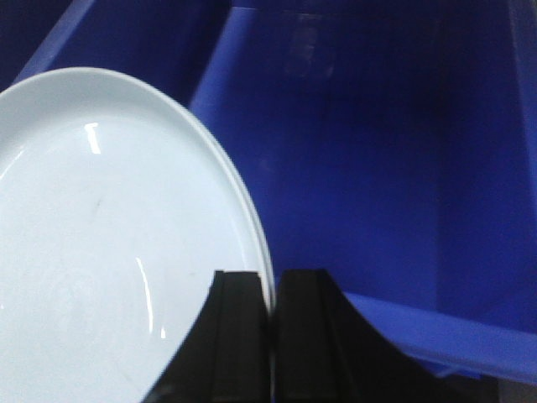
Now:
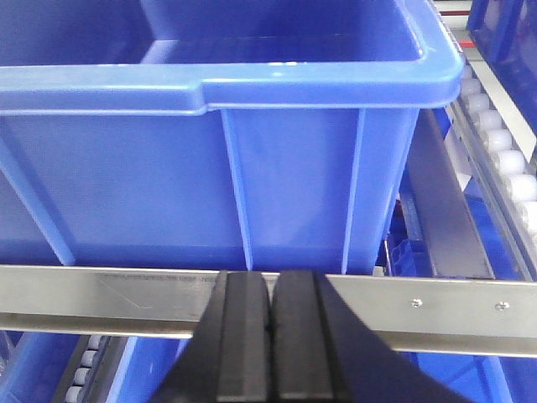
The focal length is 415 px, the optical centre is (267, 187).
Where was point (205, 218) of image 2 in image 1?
hidden
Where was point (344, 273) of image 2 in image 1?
hidden
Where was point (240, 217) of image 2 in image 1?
hidden
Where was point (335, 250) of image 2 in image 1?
hidden
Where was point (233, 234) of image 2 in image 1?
hidden
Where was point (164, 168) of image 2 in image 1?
hidden
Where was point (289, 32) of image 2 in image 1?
[380, 15]
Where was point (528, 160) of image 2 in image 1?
out of view
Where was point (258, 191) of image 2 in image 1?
hidden
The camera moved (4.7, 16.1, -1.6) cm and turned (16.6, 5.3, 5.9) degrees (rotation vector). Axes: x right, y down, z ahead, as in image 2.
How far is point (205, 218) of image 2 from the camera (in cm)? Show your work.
In image 1: hidden, so can't triangulate
Depth by eye ≈ 27.2 cm
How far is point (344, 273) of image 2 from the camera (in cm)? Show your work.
In image 1: hidden, so can't triangulate
Depth by eye ≈ 29.5 cm
